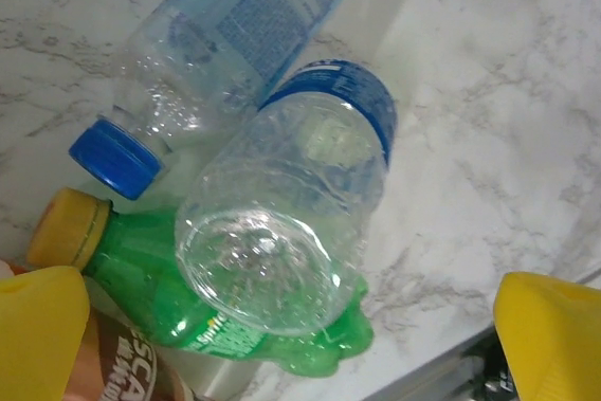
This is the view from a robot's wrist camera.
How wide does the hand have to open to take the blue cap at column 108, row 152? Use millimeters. 20 mm
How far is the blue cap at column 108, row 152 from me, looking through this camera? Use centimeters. 15.3 cm
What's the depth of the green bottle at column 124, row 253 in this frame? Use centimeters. 15.4 cm
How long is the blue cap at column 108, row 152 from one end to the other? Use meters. 0.031 m
